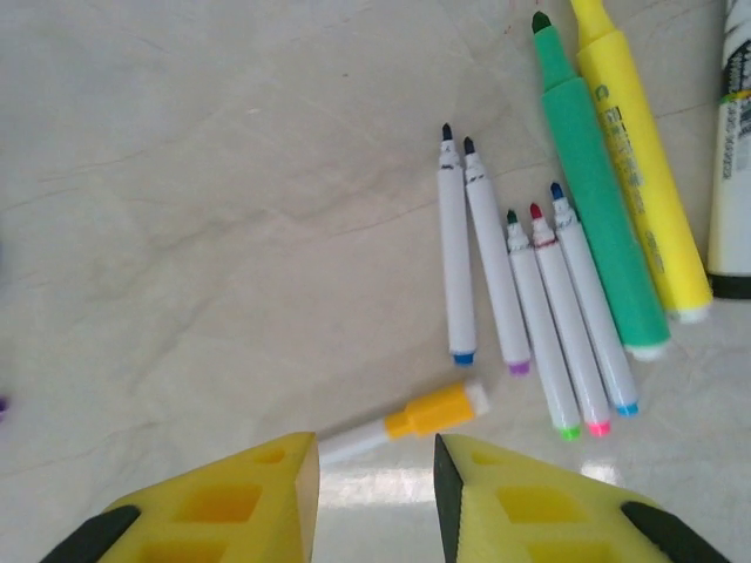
Which way, left or right, should the black-and-white marker at [733, 154] be dragged across the image to reach the green marker at [594, 198]?
Options: right | left
left
If the yellow marker at [645, 164] is moved to line up with the still gripper, must that move be to the right?
Options: No | Yes
No
Would the fingertips go beyond being level with the green marker at [594, 198] if the gripper moved 4 centimeters the way it points?
Options: No | Yes
No
